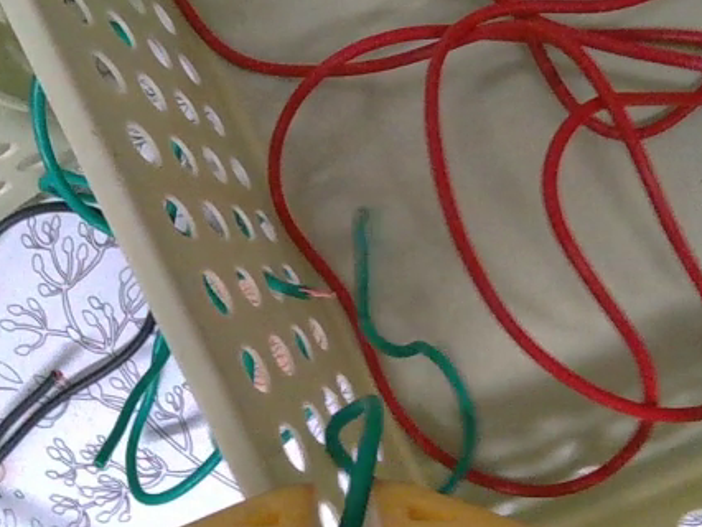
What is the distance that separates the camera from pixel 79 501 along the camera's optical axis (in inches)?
7.46

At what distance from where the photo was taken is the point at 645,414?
145mm

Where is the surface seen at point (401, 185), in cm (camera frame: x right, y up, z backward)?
(1.3, 2.1, -17.4)

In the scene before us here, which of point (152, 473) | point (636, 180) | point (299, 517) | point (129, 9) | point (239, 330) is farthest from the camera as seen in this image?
point (152, 473)

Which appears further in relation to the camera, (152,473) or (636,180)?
(152,473)

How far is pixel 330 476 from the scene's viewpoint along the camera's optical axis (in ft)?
0.40

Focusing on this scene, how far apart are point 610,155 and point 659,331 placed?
0.153 ft

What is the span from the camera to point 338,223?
0.18 m

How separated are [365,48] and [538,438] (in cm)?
11.3

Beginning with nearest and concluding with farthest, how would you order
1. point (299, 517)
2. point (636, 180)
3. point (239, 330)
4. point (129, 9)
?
point (299, 517) → point (239, 330) → point (129, 9) → point (636, 180)

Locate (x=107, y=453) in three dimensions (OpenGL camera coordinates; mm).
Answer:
(-72, -56, -187)

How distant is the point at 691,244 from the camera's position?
0.16 metres

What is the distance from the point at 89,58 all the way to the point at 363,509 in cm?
8.8

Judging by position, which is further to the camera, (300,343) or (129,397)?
(129,397)

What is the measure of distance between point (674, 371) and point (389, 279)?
0.08m

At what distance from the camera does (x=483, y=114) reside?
0.17m

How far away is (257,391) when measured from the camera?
0.366 feet

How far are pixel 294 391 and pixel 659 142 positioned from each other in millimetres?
112

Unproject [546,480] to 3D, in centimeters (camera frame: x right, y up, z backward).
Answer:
(5.2, -5.8, -17.1)

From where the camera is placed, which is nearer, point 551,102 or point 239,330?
point 239,330

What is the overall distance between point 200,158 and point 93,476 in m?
0.11

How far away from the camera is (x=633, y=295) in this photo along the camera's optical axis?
0.543 ft

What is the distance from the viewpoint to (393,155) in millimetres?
174
